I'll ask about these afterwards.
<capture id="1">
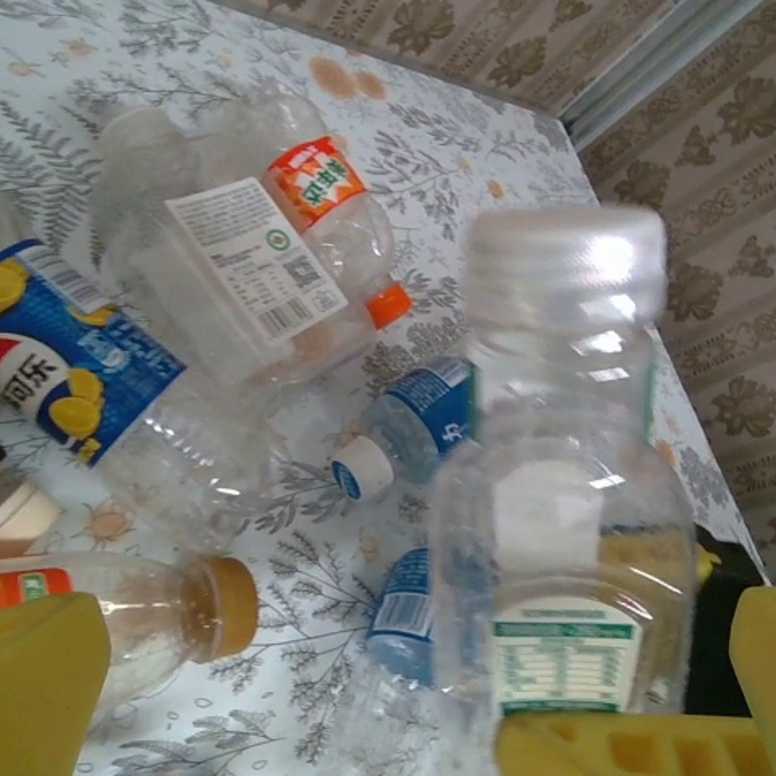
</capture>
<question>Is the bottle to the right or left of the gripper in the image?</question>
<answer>Left.</answer>
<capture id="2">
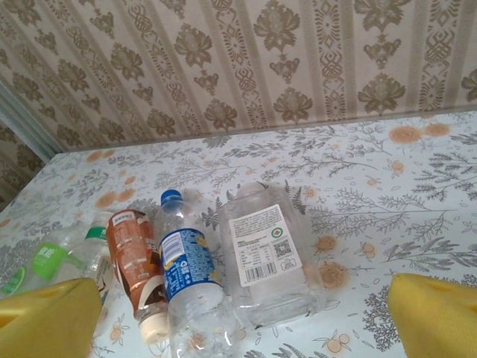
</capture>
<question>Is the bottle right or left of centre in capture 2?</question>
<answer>Left.</answer>
